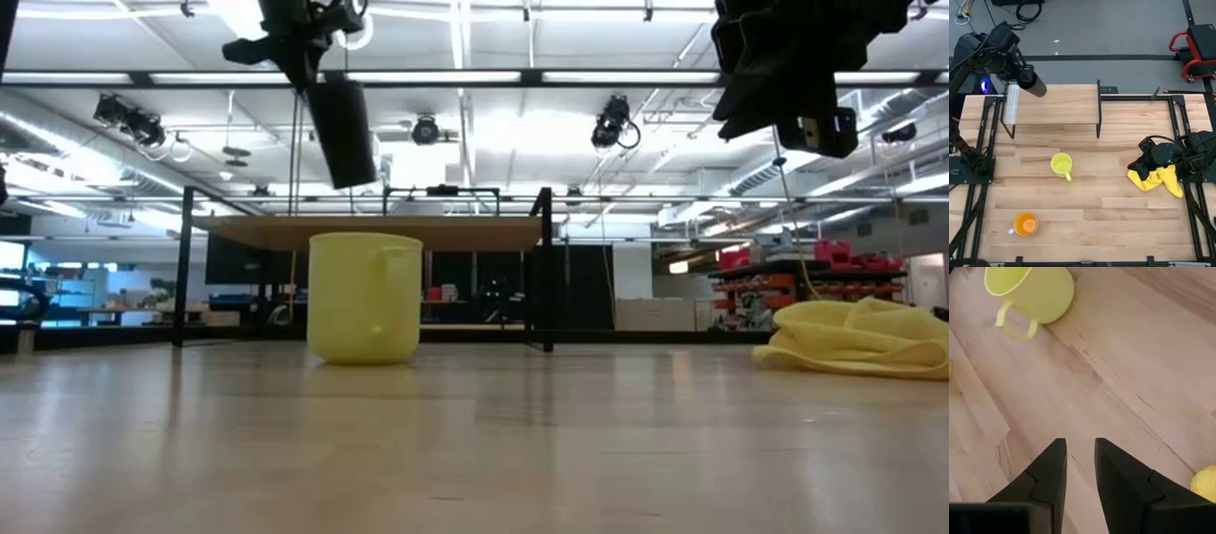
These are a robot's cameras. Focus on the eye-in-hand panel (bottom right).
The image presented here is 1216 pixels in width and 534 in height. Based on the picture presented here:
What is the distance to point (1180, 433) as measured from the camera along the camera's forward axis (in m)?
0.256

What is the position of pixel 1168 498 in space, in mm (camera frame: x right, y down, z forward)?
(20, 23, 62)

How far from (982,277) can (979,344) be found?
0.469 feet

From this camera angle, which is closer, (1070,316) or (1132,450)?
(1132,450)

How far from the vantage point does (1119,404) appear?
0.959 feet

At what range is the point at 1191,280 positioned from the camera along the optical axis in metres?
0.285

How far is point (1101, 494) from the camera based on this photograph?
9.8 cm

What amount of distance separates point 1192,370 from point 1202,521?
24.1 cm

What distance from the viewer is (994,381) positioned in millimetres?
403

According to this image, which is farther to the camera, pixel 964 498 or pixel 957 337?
pixel 957 337

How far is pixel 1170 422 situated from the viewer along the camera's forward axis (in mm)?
263

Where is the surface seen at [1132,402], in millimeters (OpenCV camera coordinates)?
(53, 2, 286)

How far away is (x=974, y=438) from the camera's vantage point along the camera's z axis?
1.308 ft

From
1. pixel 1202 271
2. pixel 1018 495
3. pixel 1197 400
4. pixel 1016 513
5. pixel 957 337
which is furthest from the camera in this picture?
pixel 957 337

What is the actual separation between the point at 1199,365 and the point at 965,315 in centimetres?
42.7

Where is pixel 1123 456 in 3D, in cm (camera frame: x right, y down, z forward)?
(1.3, 1.9, 8.9)

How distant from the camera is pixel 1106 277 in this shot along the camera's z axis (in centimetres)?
34.1

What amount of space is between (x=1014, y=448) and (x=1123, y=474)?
299 mm

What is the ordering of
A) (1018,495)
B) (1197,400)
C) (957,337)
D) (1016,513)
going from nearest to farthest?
(1016,513) < (1018,495) < (1197,400) < (957,337)

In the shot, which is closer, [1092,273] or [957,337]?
[1092,273]

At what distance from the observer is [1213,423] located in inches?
9.64

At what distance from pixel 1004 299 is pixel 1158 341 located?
0.597 ft

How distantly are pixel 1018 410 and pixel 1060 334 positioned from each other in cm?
12.1
